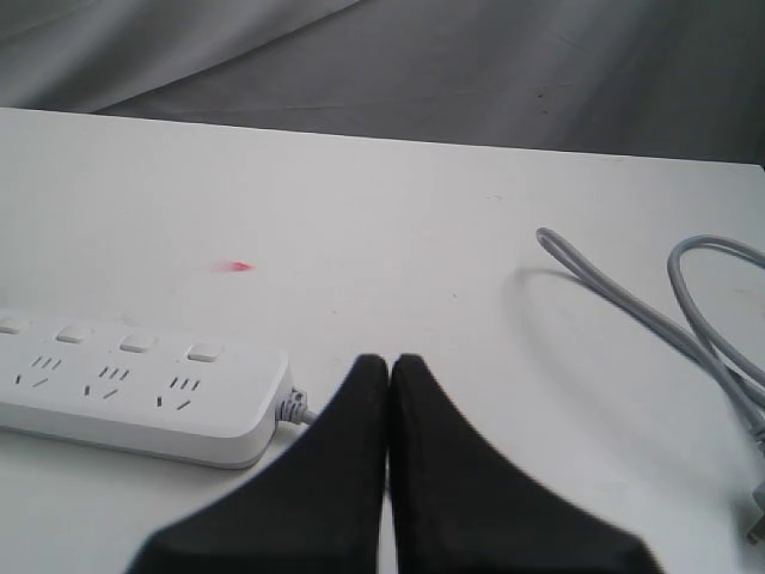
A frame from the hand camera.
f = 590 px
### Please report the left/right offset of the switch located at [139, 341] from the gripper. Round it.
Left by 14 cm.

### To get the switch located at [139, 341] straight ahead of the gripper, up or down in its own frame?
Down.

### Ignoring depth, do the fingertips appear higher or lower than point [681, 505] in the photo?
Higher.

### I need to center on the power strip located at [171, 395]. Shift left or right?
Left.

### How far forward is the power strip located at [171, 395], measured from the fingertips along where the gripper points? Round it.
17 cm.

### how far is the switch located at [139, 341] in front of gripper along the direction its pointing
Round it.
22 cm.

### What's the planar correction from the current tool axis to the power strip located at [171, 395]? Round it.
Left by 11 cm, down by 10 cm.

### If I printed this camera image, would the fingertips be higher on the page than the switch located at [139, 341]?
No.

